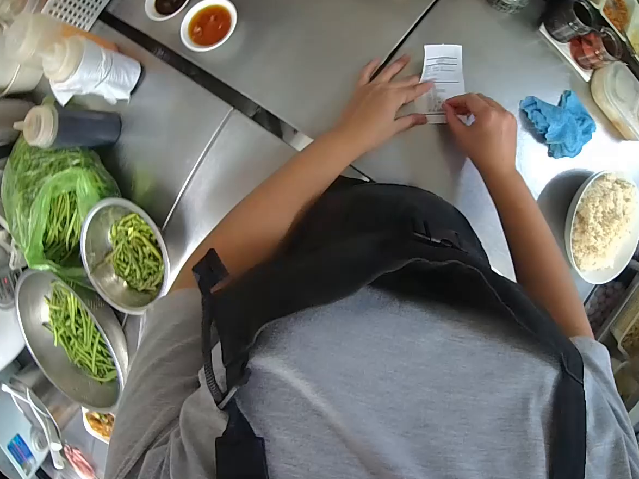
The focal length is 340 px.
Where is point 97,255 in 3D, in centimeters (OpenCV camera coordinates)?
(-36.3, 2.9, 45.8)

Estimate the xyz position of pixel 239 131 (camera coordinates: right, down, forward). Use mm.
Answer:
(-116, -150, 446)

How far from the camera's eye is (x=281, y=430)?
0.149m

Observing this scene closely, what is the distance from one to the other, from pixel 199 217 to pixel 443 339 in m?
0.402

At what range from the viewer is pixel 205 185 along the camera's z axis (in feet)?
1.534

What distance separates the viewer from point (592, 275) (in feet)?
1.433

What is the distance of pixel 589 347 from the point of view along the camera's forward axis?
0.243 m

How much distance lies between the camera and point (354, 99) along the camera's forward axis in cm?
40.1

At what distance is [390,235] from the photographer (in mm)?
275

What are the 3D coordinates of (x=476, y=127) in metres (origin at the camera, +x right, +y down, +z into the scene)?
(0.189, -0.136, 0.357)

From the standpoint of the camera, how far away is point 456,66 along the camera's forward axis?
409mm

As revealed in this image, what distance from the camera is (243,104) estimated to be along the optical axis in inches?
17.41

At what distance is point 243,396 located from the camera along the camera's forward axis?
0.166m
